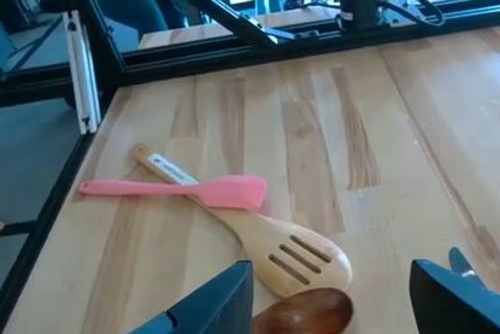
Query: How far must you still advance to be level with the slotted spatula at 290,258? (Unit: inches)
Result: Around 7.0 in to go.
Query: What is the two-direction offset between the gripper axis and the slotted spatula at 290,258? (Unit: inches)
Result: It's 0.8 in left and 3.3 in down in the gripper's frame.
